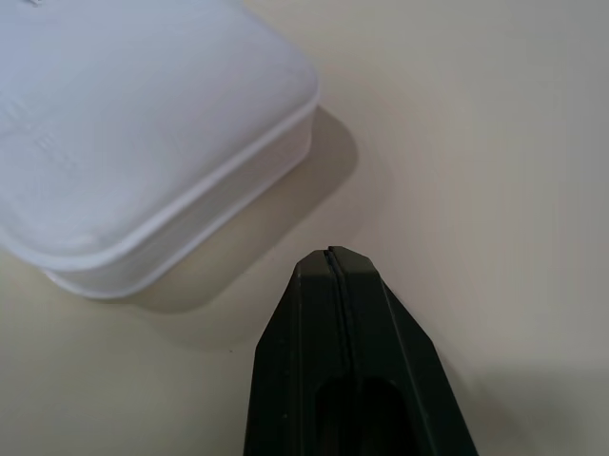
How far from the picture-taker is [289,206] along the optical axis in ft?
0.377

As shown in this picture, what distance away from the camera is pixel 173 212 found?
84 mm

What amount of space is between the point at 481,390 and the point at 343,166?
0.241 ft

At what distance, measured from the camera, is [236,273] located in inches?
4.13

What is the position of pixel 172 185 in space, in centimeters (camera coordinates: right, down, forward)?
(-2.8, -0.9, 8.4)

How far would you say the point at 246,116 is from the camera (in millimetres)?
93

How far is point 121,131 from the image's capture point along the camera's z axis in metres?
0.089

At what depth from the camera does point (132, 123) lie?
9.0 centimetres

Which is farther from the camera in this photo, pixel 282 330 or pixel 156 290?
pixel 156 290

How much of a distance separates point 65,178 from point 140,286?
32 mm

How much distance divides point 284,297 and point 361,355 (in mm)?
19

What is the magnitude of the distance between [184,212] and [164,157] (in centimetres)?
1.4

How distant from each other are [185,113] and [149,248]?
34 millimetres

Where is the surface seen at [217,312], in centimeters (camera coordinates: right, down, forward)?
(-2.2, 2.2, 9.9)

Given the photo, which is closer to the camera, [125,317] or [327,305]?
[327,305]

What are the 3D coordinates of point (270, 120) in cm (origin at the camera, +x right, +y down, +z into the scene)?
(-0.7, -2.7, 9.3)

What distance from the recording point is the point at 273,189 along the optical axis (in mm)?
117

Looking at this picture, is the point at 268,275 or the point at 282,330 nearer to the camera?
the point at 282,330

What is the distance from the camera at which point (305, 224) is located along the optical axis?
0.113 meters

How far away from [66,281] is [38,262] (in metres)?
0.017

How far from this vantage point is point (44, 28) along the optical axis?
0.340 ft
